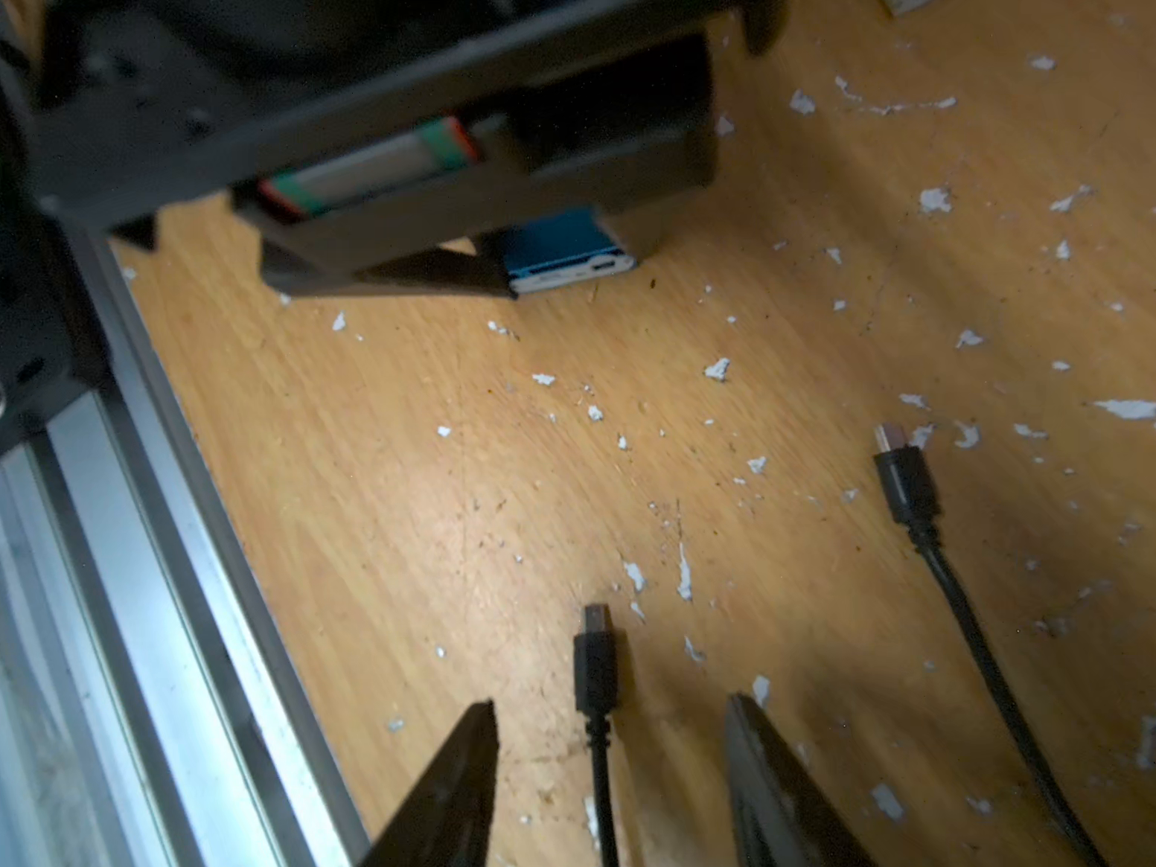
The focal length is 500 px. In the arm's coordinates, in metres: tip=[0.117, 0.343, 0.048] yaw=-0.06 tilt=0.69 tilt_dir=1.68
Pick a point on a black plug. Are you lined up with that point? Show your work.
Black plug: pixel (593, 665)
Going straight down, the gripper lands at: (620, 680)
Error right in the picture ≈ -0.007 m
Error up in the picture ≈ 0.004 m
Picture right, in the arm's axes = (cos(yaw), sin(yaw)) = (cos(-0.06), sin(-0.06)) = (0.998, -0.060)
Picture up, in the arm's axes = (-sin(yaw), cos(yaw)) = (0.060, 0.998)
Move = error right · picture right + error up · picture up = -0.007 · (0.998, -0.060) + 0.004 · (0.060, 0.998) = (-0.007, 0.004) m
Target = tip + move = (0.117, 0.343) + (-0.007, 0.004) = (0.110, 0.347) m
Distance to move = √((-0.007)² + 0.004²) = 0.008 m
Lined up (within 0.02 m)? 0.008 < 0.02, so yes
